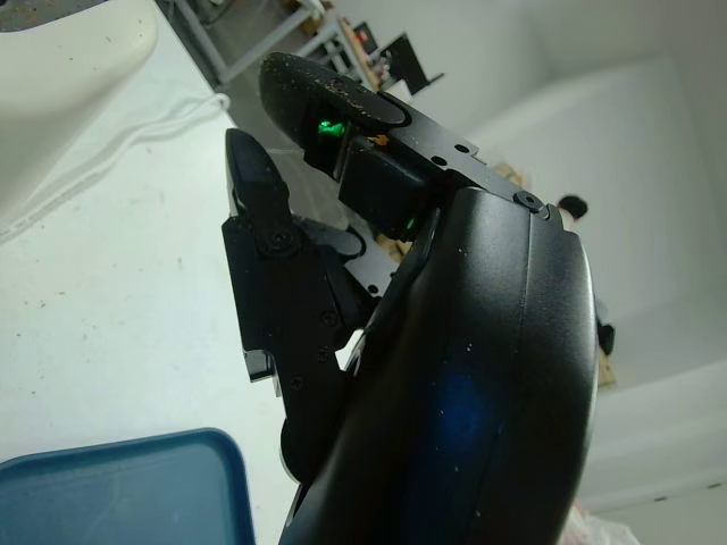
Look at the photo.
Roughly how far is point (440, 108) from point (608, 294) in the actual scene (m)? Tell me briefly.
Answer: About 2.10 m, straight-line.
Roughly how far is point (698, 387) from point (591, 83) in the actual scene (m)? Tell me briefly.
Answer: About 2.29 m, straight-line.
Roughly how far is point (236, 452) from point (551, 123) in the actual scene (m)? Tell me briefly.
Answer: About 3.20 m, straight-line.
